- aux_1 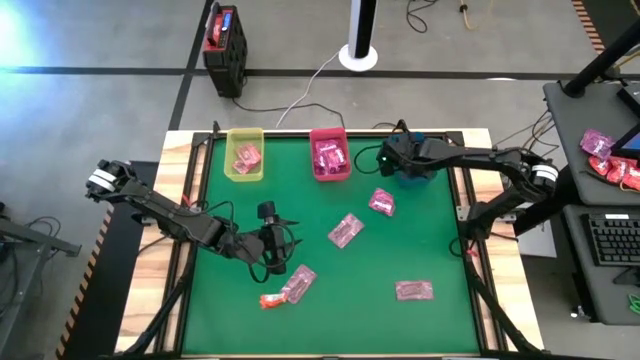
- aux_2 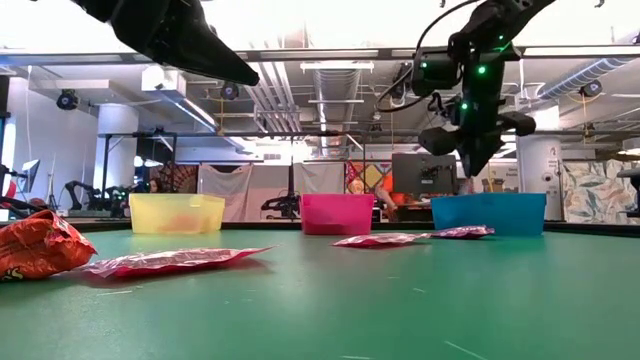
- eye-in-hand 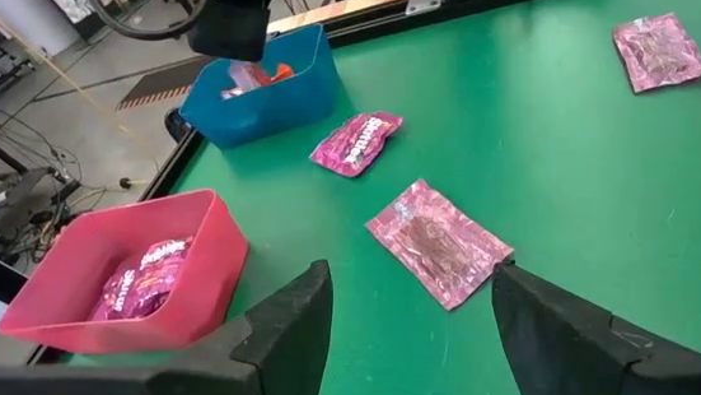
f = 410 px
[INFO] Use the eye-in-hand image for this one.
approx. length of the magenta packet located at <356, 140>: 0.087 m
